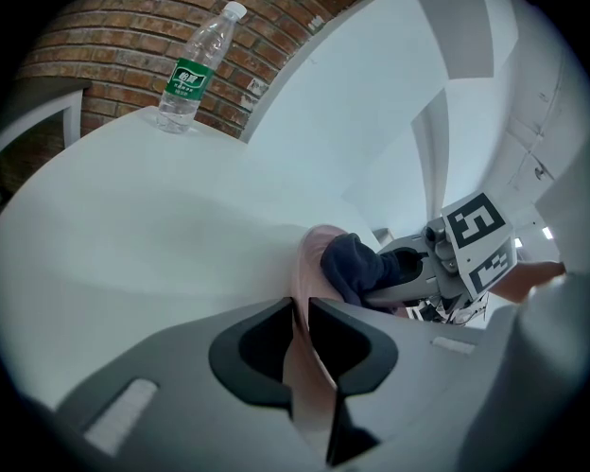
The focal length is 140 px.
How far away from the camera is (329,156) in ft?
1.408

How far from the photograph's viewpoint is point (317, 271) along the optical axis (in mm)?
171

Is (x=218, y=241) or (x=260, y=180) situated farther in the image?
(x=260, y=180)

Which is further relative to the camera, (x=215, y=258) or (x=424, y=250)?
(x=424, y=250)

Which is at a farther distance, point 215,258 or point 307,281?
point 307,281

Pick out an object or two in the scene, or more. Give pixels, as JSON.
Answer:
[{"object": "water bottle", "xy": [195, 73]}]

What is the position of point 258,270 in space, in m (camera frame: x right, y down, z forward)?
(-0.037, 0.035, 0.139)

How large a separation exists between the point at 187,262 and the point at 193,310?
3.8 centimetres

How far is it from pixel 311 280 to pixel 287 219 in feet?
0.366

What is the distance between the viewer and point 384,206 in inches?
44.95

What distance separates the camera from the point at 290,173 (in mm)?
397

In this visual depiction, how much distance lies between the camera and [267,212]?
0.208 m

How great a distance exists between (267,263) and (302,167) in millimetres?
386

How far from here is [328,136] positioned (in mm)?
371

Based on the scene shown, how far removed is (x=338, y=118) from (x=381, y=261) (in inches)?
16.03

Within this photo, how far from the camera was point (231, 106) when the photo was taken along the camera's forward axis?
36.0 cm

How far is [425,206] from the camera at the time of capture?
4.705 ft

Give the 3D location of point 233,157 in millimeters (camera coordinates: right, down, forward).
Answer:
(-121, -151, 242)
